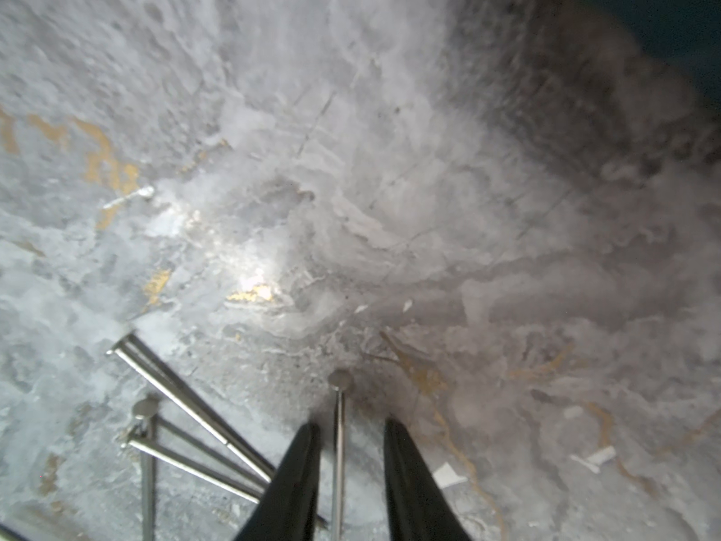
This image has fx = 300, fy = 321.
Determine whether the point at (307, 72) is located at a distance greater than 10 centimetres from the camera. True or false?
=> False
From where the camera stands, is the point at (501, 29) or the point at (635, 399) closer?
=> The point at (501, 29)
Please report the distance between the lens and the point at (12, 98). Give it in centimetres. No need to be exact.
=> 7 centimetres
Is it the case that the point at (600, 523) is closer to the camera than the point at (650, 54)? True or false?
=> False
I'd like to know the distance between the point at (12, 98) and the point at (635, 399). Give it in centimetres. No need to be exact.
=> 17 centimetres
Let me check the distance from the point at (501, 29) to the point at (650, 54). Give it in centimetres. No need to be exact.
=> 3 centimetres
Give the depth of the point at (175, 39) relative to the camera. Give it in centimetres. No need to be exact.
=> 6 centimetres
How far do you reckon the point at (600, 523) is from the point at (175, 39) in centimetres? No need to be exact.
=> 18 centimetres
